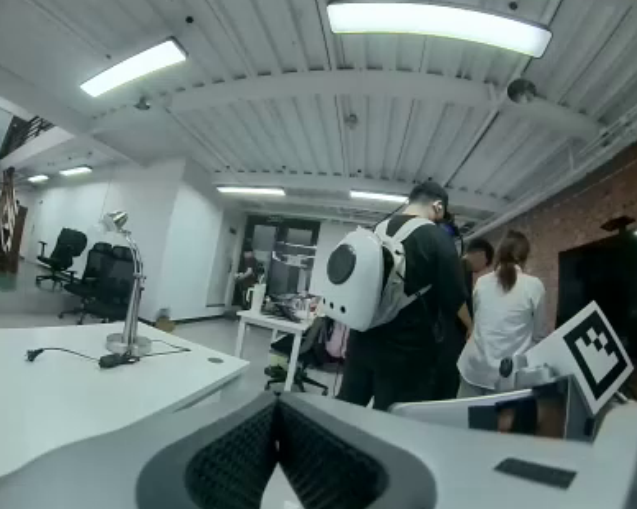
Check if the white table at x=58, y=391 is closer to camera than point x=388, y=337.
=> yes
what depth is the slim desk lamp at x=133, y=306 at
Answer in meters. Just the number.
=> 0.64
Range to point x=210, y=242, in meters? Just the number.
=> 4.38
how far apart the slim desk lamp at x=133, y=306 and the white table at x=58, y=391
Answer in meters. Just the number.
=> 0.37
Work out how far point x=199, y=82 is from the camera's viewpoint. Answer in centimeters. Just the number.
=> 207
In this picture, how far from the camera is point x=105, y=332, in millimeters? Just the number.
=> 686
